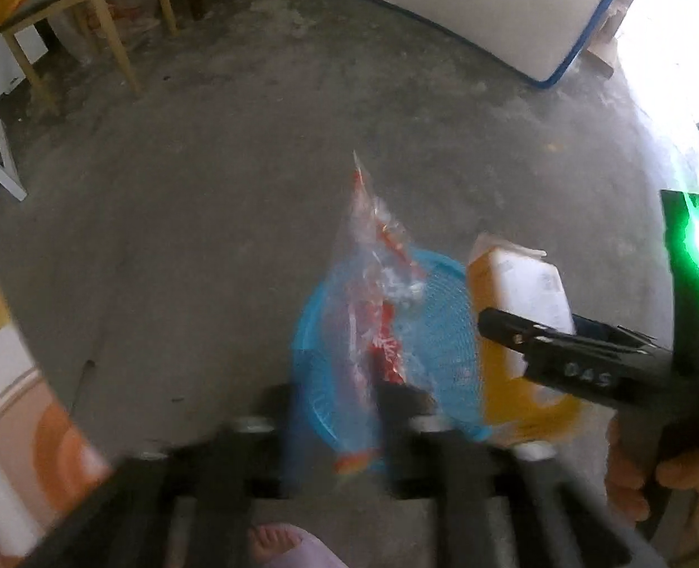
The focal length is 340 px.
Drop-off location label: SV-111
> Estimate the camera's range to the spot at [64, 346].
Around 517 mm.
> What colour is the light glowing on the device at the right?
Bright green
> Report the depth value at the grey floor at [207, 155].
It's about 670 mm away.
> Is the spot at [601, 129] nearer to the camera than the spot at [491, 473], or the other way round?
The spot at [491, 473] sits closer.
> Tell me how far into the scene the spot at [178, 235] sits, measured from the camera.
Approximately 610 mm.
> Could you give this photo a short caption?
Gripper tools above a basket on the floor
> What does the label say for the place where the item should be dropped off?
The drop-off location label is SV-111.
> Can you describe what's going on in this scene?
Someone is holding a black gripper device with a green light, with a yellow and white item by its jaws. Clear plastic packaging with red parts is in front of a blue basket on a bare grey floor. Another dark gripper is blurred in the foreground, and wooden furniture legs stand in the background.
